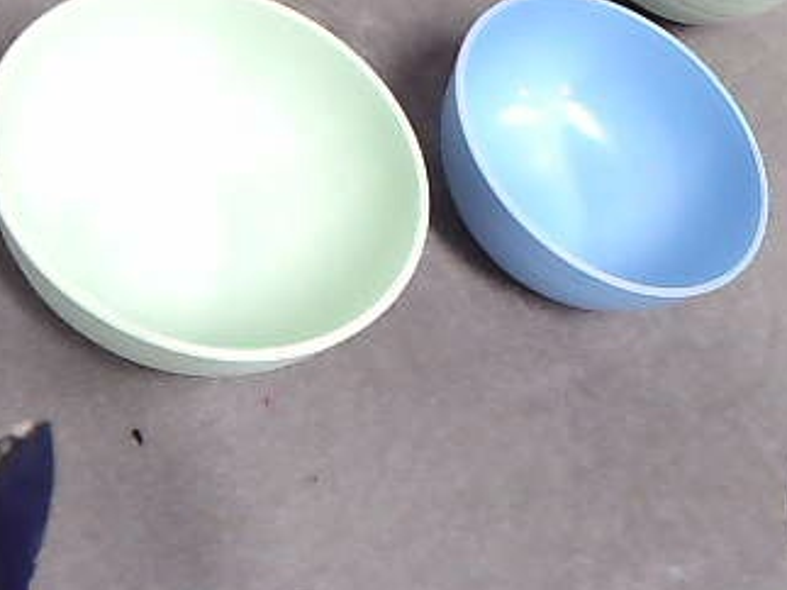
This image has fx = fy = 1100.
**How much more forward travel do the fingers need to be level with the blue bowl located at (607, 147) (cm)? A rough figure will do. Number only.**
34

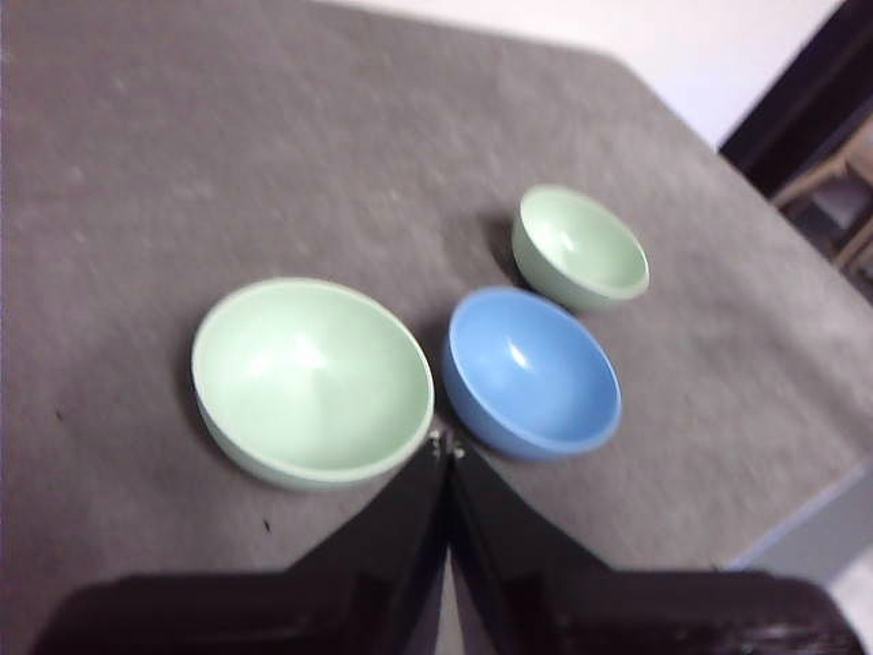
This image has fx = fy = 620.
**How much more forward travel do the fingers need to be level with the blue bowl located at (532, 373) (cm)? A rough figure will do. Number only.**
33

